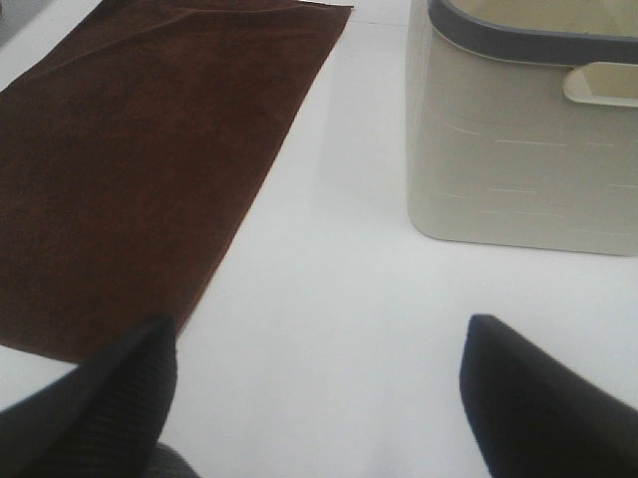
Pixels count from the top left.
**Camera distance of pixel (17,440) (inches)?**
Its depth is about 2.7in.

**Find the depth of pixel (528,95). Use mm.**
That's 298mm.

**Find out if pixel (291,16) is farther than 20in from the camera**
yes

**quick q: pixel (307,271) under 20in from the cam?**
yes

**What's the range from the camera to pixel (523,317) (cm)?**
That's 39.6cm.

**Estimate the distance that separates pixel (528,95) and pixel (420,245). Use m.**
Around 0.174m, point to point.

